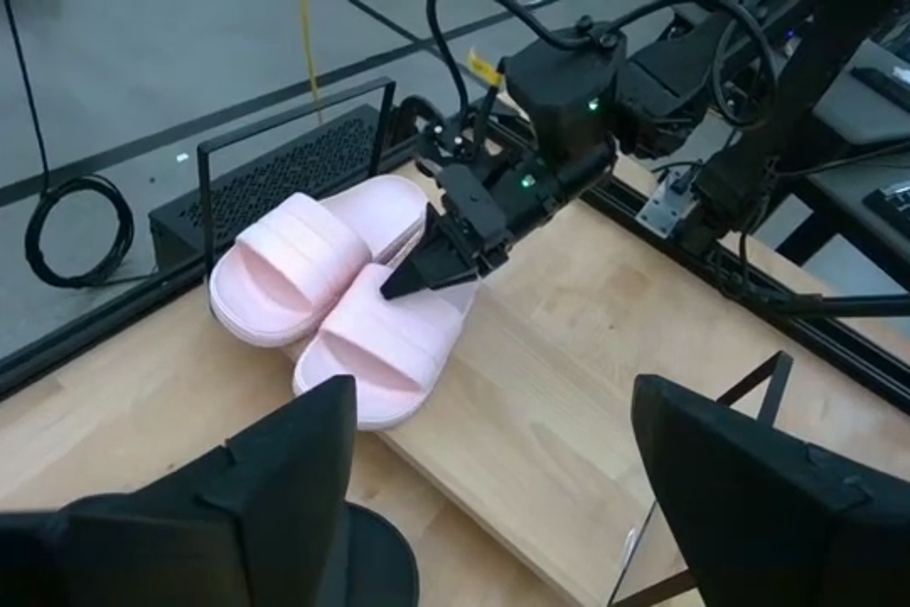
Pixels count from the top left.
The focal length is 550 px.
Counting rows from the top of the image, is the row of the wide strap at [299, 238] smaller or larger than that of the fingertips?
The row number is smaller for the wide strap at [299, 238].
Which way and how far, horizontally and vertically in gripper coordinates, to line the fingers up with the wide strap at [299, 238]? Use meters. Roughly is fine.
Move 0.14 meters to the left and 0.04 meters down.
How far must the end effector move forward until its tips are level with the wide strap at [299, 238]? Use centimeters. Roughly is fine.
Around 35 centimeters to go.
